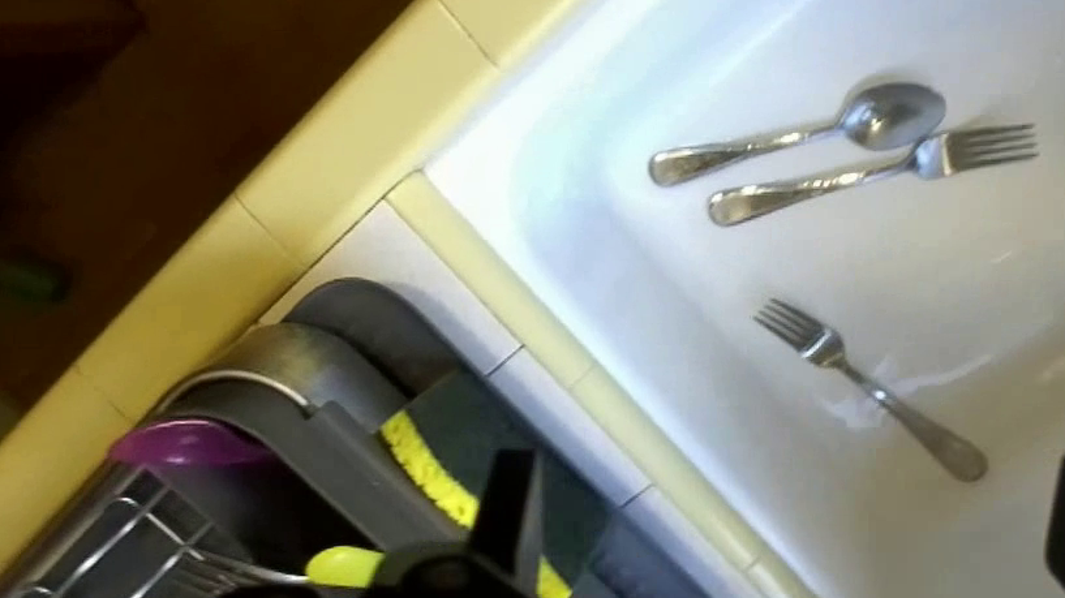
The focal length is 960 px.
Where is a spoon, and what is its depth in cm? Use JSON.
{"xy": [892, 112], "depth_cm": 61.2}
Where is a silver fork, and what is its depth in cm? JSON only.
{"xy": [816, 340], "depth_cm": 68.2}
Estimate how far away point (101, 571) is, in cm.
55.9
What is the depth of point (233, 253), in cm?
52.1
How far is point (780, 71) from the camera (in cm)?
61.4
